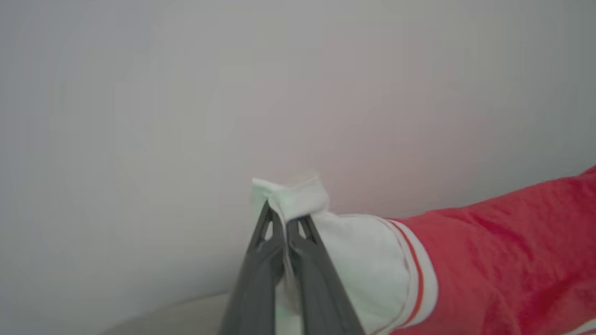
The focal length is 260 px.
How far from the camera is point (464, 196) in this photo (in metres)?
0.440

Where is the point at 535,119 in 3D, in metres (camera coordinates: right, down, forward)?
(0.326, -0.065, 0.365)

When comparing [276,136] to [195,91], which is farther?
[276,136]

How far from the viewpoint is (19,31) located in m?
0.220

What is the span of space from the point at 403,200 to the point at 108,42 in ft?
1.400

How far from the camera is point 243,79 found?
0.910 feet

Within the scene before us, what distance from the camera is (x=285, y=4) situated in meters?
0.244

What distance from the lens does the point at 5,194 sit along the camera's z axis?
31.6 cm

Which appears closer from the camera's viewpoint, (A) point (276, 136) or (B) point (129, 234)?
(A) point (276, 136)

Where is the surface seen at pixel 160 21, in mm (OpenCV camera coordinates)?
(-127, -136, 236)

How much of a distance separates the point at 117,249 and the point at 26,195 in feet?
0.468

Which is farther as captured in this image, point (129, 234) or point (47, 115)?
point (129, 234)

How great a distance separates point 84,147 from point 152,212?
0.407 feet

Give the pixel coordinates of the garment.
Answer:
(508, 279)

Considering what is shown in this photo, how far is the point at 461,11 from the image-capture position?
27.0 cm

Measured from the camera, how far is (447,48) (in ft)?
0.951

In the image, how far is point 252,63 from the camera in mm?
270

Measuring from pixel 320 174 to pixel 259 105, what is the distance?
0.130 m
